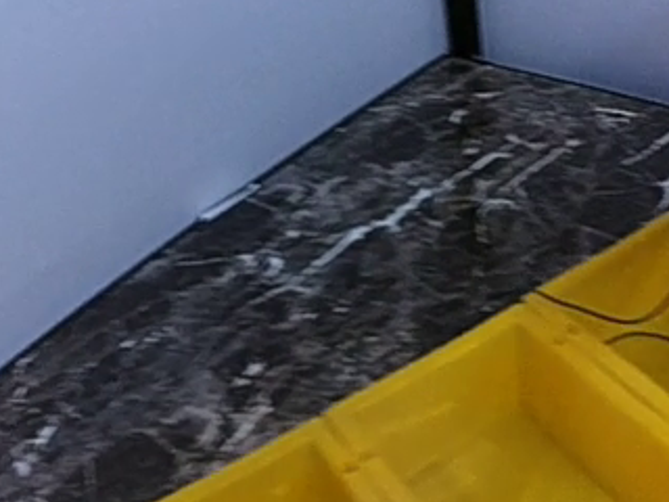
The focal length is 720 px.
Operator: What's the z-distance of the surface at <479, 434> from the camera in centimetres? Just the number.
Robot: 39.0
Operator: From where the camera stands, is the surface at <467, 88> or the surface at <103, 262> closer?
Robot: surface at <103, 262>
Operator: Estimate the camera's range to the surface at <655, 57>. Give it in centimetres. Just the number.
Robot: 69.6
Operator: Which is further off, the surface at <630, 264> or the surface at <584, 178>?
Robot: surface at <584, 178>
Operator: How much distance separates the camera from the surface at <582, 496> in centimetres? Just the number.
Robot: 34.7
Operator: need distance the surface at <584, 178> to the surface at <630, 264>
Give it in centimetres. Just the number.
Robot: 19.9
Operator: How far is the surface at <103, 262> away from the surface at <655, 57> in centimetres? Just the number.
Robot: 59.1
